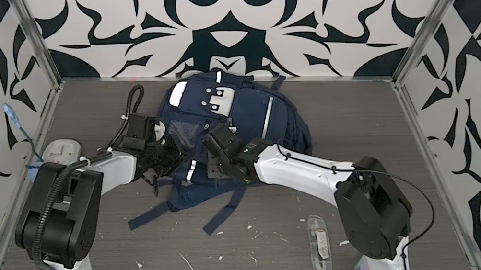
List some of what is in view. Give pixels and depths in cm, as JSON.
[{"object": "clear plastic pen box", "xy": [321, 254], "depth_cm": 85.4}]
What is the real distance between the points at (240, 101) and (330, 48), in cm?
38.1
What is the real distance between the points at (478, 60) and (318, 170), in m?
0.654
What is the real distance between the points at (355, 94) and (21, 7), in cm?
108.1
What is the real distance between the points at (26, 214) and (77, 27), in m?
0.752
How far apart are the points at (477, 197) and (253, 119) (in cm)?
60.2
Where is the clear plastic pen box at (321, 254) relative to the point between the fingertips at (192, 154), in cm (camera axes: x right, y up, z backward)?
30.8, -22.4, 11.9
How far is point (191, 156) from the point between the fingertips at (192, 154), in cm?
2.1
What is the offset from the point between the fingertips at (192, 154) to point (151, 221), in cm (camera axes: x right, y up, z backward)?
-10.1, -16.6, 5.3
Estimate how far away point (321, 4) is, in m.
1.080
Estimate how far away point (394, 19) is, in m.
1.124
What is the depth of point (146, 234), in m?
0.907
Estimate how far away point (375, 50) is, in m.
1.201
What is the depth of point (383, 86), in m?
1.262
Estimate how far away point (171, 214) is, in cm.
92.8
